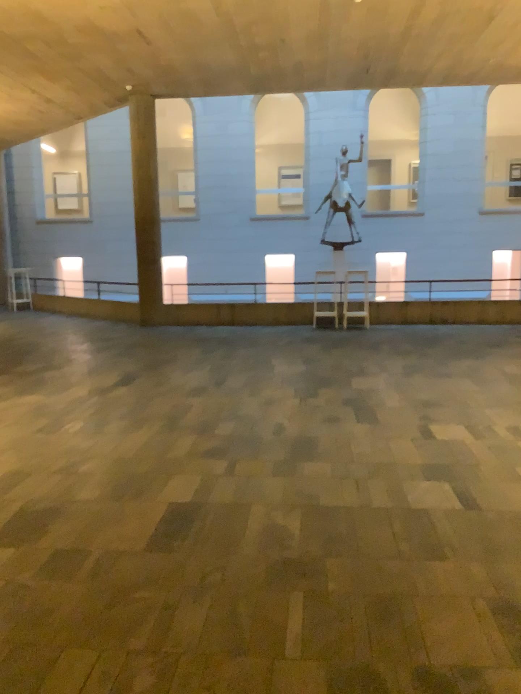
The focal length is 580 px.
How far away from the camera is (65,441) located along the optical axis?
4746mm

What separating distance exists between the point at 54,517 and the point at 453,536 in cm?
227

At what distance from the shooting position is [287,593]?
2.65m

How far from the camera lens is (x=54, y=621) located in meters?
2.47

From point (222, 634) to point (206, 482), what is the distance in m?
1.57

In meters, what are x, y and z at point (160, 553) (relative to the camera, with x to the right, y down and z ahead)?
(-0.51, 1.11, 3.01)

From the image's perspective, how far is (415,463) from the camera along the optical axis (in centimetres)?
422

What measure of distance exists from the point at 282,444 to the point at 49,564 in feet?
7.05

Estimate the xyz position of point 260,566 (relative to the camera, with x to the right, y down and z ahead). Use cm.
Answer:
(1, 112, 288)

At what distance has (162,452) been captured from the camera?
176 inches

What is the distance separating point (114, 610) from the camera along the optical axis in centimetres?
254

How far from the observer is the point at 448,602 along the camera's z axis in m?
2.58

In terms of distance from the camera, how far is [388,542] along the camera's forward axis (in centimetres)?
310

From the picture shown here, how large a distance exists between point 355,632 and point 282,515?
1083 millimetres

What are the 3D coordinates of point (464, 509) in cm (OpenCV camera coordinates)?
(122, 102, 347)

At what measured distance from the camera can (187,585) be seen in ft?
8.93
